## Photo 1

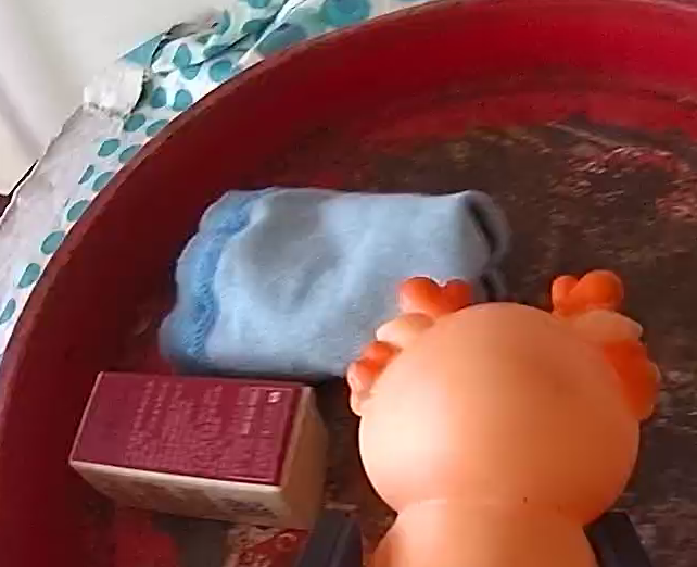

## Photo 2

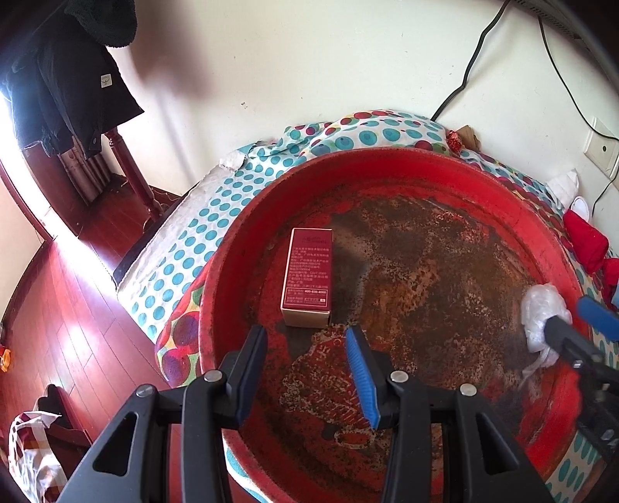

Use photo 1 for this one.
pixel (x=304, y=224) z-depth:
19 cm
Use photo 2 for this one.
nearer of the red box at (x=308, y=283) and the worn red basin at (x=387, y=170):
the red box
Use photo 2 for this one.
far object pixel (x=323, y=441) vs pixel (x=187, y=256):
pixel (x=187, y=256)
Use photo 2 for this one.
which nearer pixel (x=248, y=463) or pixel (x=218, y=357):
pixel (x=248, y=463)
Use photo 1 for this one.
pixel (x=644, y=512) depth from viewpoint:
15 cm
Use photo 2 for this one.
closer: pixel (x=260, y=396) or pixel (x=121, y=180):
pixel (x=260, y=396)
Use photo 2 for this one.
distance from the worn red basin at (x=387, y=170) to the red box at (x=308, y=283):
17 cm
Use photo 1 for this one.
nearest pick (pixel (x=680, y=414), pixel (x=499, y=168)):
pixel (x=680, y=414)
